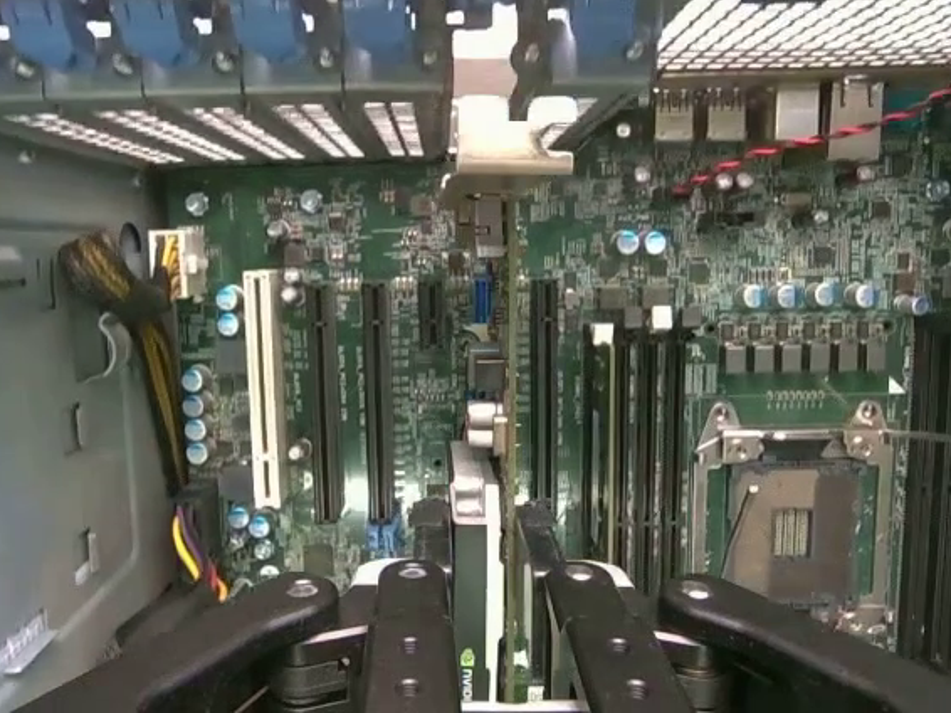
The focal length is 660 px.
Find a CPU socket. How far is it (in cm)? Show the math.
Location: (798, 520)
Opposite edges: (695, 510), (891, 515)
Size in the image = sqrt((891 - 695)^2 + (515 - 510)^2) = 196 px
Actual size: about 7.6 cm
Distance = focal length * actual size / size in the image = 660 * 7.6 / 196 = 25.6 cm
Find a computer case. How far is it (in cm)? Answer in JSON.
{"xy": [44, 412], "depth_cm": 17.6}
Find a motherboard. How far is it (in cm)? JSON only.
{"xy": [698, 242], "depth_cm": 24.1}
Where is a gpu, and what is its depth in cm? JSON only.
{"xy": [479, 580], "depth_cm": 13.3}
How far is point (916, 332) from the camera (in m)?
0.245
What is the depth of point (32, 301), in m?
0.172
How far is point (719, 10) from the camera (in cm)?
15.0
